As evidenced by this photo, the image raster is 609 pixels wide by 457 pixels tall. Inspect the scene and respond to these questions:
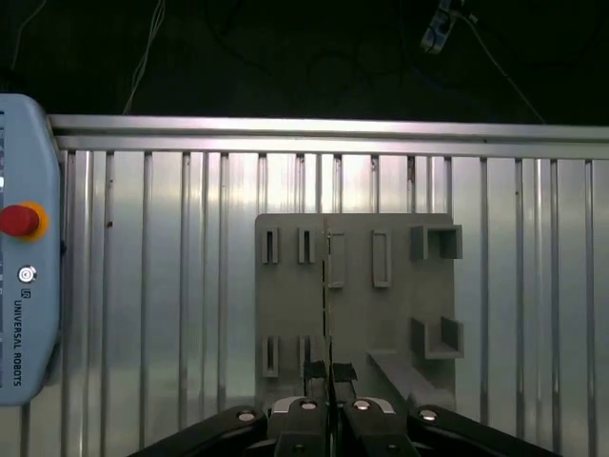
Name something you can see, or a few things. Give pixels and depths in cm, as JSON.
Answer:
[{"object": "tray", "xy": [366, 319], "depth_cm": 38.8}]

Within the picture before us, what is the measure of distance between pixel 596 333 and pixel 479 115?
1.02 m

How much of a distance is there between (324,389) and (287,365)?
0.855 ft

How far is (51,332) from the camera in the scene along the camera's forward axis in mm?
354

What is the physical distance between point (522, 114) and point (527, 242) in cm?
107.1

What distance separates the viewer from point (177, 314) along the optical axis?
15.31 inches

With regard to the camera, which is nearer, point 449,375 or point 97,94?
point 449,375

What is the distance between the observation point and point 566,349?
402 millimetres

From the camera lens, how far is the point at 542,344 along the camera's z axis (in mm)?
402

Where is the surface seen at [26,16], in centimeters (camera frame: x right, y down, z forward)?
(-89.7, -70.5, 121.1)

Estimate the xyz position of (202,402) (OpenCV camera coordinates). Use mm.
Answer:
(-104, 174, 387)

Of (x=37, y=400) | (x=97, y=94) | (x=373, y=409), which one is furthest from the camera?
(x=97, y=94)

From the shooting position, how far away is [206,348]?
0.39m

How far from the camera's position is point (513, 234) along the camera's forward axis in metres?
0.41

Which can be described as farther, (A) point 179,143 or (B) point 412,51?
(B) point 412,51

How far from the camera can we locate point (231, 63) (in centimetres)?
121.8

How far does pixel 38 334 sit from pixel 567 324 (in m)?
0.54

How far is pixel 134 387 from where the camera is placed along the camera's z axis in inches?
15.14
